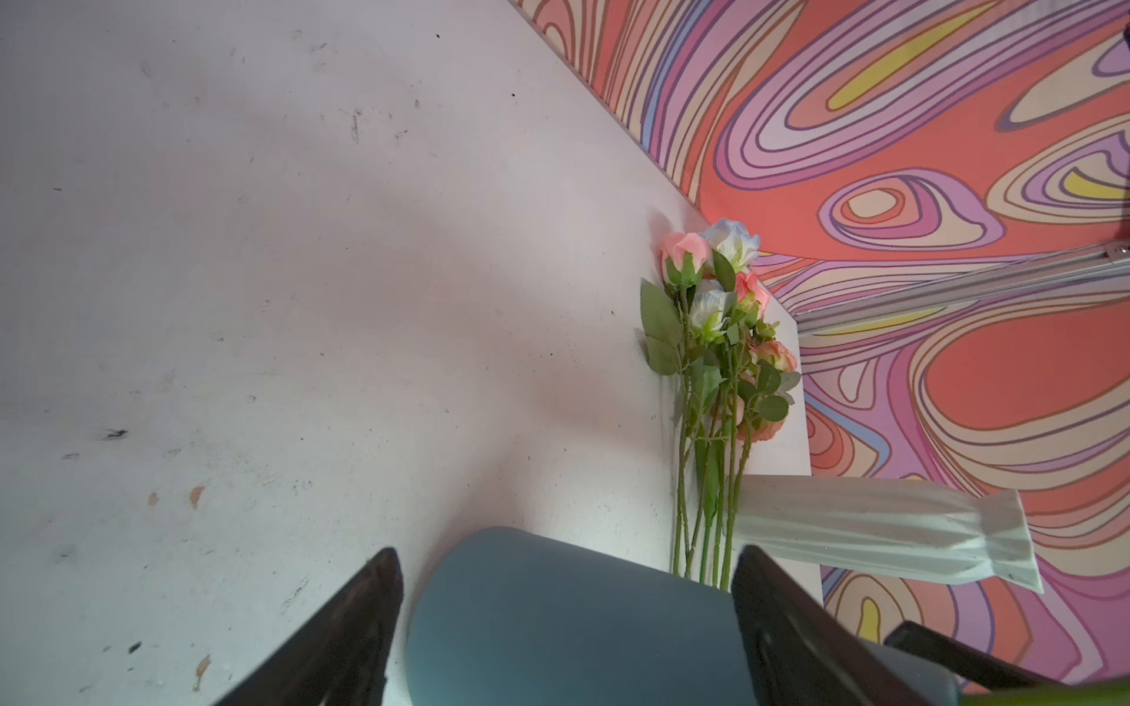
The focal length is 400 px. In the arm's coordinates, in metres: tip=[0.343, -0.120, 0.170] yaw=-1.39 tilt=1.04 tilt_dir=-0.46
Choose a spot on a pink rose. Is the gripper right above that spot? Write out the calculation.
Pink rose: pixel (680, 243)
Spot straight below the gripper: (347, 521)
Error right in the image ≈ 0.291 m
Error up in the image ≈ 0.249 m
Image right, in the arm's axes = (cos(yaw), sin(yaw)) = (cos(-1.39), sin(-1.39)) = (0.180, -0.984)
Image up, in the arm's axes = (-sin(yaw), cos(yaw)) = (0.984, 0.180)
Move = error right * image right + error up * image up = 0.291 * (0.180, -0.984) + 0.249 * (0.984, 0.180) = (0.297, -0.242) m
Target = tip + move = (0.343, -0.120) + (0.297, -0.242) = (0.640, -0.362) m
Length of the move = sqrt(0.297^2 + (-0.242)^2) = 0.383 m
Lined up (within 0.02 m)? 0.383 >= 0.02, so no
